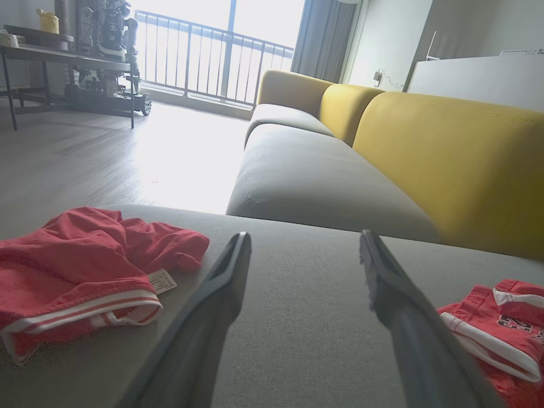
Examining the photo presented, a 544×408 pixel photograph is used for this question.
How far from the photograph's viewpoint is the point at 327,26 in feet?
11.130

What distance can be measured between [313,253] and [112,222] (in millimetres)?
255

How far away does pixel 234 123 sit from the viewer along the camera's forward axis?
334.7cm

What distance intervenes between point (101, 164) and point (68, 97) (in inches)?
57.00

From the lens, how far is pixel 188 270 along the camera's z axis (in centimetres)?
31.4

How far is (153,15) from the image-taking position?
138.63 inches

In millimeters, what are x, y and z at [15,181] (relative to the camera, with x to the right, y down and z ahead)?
(-1059, -94, 1221)

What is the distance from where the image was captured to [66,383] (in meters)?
0.201

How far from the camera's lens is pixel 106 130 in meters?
2.146

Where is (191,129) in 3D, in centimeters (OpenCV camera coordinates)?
(-73.7, -68.7, 267.9)

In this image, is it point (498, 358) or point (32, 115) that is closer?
point (498, 358)

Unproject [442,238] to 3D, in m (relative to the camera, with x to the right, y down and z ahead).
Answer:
(0.478, 0.097, 0.727)

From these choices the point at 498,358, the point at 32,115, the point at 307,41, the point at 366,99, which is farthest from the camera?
the point at 307,41

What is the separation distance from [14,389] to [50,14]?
3.195 metres

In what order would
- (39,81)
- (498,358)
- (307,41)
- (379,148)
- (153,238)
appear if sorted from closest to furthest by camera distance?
1. (498,358)
2. (153,238)
3. (379,148)
4. (39,81)
5. (307,41)

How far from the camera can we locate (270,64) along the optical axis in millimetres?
3717

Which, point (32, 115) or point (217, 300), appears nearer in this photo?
point (217, 300)

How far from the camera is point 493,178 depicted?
2.048 feet

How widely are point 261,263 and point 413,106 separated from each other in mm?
1052

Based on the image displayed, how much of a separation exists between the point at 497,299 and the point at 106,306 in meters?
0.410

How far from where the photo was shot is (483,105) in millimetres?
758

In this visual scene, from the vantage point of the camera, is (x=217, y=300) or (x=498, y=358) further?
(x=498, y=358)

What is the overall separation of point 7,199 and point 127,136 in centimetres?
111.2
